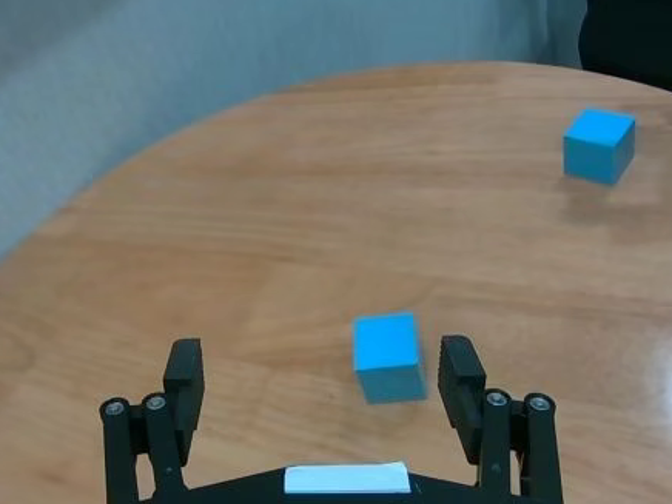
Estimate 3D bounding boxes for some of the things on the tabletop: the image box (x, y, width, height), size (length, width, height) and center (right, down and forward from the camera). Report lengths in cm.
blue cube: [353, 313, 74, 91]; [3.1, 3.0, 3.1]; [2.7, 5.4, 30.7] cm

